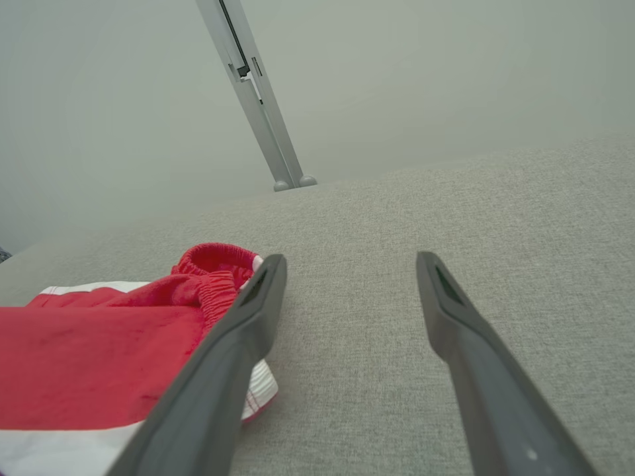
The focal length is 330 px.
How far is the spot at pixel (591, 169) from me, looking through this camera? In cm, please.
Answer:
28.1 cm
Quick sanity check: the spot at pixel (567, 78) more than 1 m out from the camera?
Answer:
No
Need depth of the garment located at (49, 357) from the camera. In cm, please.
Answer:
19.2 cm
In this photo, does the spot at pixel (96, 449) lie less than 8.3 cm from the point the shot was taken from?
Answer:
No
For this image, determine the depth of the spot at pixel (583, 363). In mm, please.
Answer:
155 mm
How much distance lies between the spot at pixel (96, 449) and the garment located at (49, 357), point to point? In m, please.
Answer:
0.061 m
